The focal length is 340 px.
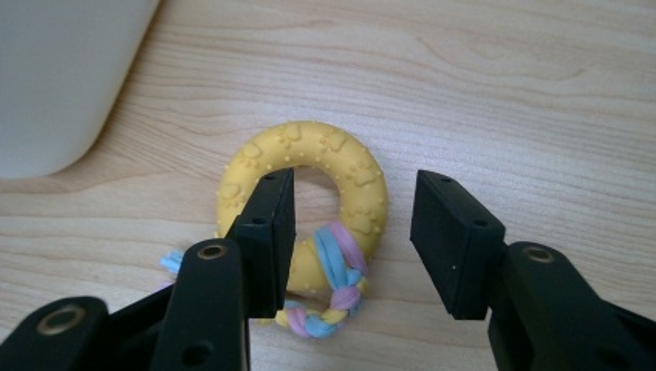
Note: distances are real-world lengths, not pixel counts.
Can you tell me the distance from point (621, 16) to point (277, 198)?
187mm

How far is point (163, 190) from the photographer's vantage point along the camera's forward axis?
156mm

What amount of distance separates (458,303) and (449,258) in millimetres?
10

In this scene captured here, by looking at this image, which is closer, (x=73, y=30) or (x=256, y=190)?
(x=256, y=190)

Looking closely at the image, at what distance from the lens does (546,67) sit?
155 mm

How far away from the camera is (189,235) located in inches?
5.90

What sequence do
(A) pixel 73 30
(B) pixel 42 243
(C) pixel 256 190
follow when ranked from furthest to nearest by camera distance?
(B) pixel 42 243 > (A) pixel 73 30 > (C) pixel 256 190

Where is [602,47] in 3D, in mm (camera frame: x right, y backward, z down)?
(128, -155, -64)

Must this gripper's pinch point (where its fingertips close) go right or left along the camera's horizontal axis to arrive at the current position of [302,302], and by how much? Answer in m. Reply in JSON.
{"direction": "left", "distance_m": 0.019}

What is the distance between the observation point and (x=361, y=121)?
15.6cm

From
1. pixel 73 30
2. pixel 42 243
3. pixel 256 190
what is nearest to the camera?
pixel 256 190

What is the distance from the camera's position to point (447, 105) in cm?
15.4

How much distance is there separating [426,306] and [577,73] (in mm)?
127

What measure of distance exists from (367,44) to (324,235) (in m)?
0.100

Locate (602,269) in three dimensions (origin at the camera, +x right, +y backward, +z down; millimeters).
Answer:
(110, -133, 34)

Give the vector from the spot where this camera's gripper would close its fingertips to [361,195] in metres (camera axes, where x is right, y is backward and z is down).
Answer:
(0.004, -0.014, -0.003)

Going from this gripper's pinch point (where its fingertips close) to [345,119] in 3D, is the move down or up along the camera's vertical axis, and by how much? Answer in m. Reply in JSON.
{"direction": "up", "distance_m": 0.037}

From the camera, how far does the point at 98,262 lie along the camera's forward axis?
0.495 feet

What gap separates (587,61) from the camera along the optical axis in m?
0.154

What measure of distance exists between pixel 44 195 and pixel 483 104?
0.212 meters

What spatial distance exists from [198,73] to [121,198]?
72mm

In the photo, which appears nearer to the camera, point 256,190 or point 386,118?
point 256,190

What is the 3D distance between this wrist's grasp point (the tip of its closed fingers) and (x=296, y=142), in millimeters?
39

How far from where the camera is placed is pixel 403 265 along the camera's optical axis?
13.9 cm

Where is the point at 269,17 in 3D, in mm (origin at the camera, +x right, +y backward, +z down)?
(-30, -174, -87)

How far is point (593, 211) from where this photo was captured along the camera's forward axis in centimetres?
13.8
